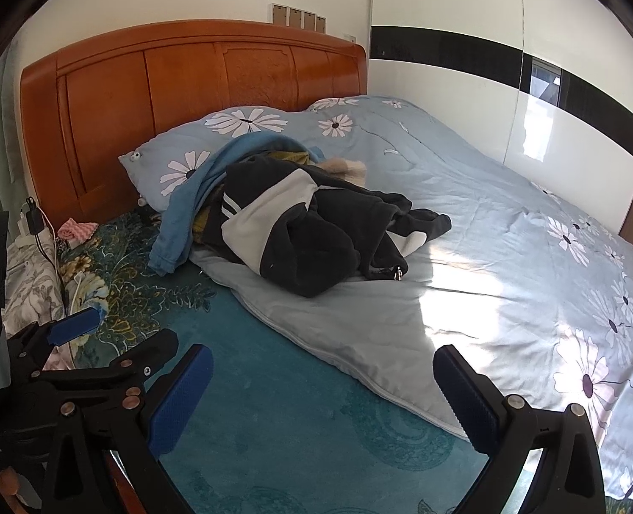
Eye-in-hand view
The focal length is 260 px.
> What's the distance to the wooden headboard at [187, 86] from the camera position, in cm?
Approximately 62 centimetres.
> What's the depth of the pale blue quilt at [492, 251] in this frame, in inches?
Approximately 19 inches.
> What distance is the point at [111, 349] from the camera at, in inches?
Approximately 11 inches.
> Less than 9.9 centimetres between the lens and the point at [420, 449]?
No.
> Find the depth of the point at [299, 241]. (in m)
Approximately 0.38 metres.
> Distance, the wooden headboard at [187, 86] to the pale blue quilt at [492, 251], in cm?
Approximately 97 centimetres.
